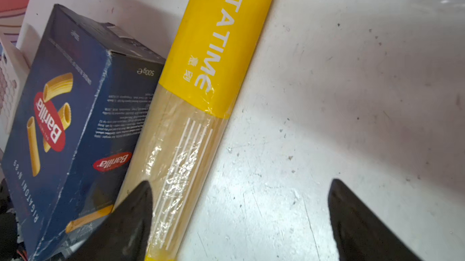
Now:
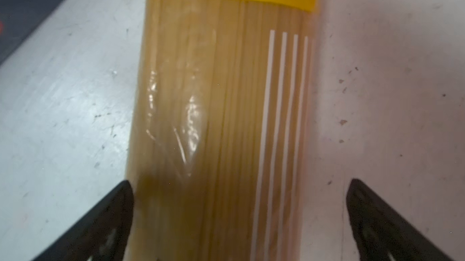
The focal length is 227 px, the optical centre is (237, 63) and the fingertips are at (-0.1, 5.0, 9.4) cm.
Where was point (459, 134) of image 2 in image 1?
[382, 146]
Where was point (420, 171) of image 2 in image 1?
[358, 182]
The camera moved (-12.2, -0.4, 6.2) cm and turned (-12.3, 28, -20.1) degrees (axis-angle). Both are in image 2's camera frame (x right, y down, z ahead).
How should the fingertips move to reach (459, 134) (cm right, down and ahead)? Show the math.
Match in image 1: (382, 146)
Lens distortion: small
With the camera's turn undone = (382, 146) rotated by (12.3, -28, 20.1) degrees = (231, 106)
Disparity in x = 231 - 459 = -228 px
Pixels from centre = 231 - 237 = -6 px
Depth = (focal length × move right - pixels from centre × move ahead) / disparity = (227 × (-12.2) - (-6) × 6.2) / (-228) = (-2769.4 - (-37.2)) / (-228) = -2732.2 / (-228) = 12.0 cm
Right of the camera ≈ 11.8 cm
Down from the camera ≈ 3.6 cm
From the fingertips = (right, down, depth) - fingertips = (11.8, 3.6, 12.0) - (-0.1, 5.0, 9.4) = (11.9, -1.4, 2.6) cm
Is that point where the fingertips would close? no
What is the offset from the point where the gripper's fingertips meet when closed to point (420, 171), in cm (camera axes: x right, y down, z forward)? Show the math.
Match in image 1: (358, 182)
Lens distortion: small
With the camera's turn undone = (358, 182) rotated by (12.3, -28, 20.1) degrees = (203, 129)
Disparity in x = 203 - 420 = -217 px
Pixels from centre = 203 - 237 = -34 px
Depth = (focal length × move right - pixels from centre × move ahead) / disparity = (227 × (-12.2) - (-34) × 6.2) / (-217) = (-2769.4 - (-210.8)) / (-217) = -2558.6 / (-217) = 11.8 cm
Right of the camera ≈ 9.6 cm
Down from the camera ≈ 5.3 cm
From the fingertips = (right, down, depth) - fingertips = (9.6, 5.3, 11.8) - (-0.1, 5.0, 9.4) = (9.7, 0.3, 2.4) cm
Is that point where the fingertips would close? no
